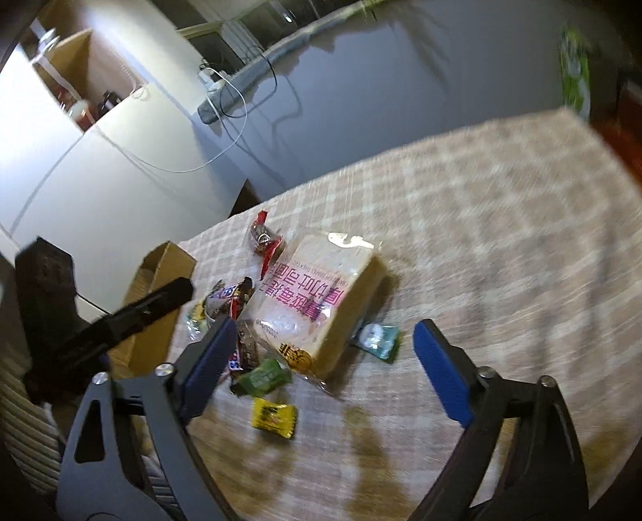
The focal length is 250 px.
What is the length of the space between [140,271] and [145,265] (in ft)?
0.068

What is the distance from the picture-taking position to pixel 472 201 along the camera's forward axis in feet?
0.612

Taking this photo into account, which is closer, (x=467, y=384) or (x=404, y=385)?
(x=467, y=384)

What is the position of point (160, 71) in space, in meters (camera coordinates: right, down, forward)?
(-0.536, -0.601, 0.510)

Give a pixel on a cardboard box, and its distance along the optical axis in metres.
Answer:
(155,340), 0.292 metres

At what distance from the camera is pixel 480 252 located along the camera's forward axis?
161 millimetres

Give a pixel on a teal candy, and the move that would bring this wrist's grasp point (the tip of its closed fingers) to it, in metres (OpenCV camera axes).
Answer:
[377,341], offset (0.039, 0.027, 0.038)

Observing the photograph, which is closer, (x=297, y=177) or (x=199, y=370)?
(x=199, y=370)

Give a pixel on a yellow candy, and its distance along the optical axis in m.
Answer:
(275, 417), 0.163 m

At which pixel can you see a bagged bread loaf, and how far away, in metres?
(317, 305), 0.177 metres

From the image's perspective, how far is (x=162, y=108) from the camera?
1.781ft

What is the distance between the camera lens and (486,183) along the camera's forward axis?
0.610ft

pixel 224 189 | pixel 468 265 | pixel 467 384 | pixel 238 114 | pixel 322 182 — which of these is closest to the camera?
pixel 467 384

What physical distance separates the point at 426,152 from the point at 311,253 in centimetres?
17.8

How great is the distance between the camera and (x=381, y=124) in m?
0.618

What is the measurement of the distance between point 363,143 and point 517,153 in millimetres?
557

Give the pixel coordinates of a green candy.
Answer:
(265,377)

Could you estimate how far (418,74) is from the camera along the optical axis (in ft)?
1.541

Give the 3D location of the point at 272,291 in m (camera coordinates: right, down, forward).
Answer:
(-0.040, 0.030, 0.196)

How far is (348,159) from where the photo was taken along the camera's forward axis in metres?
0.742

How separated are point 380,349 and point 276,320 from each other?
81mm

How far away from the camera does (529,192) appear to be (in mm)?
155
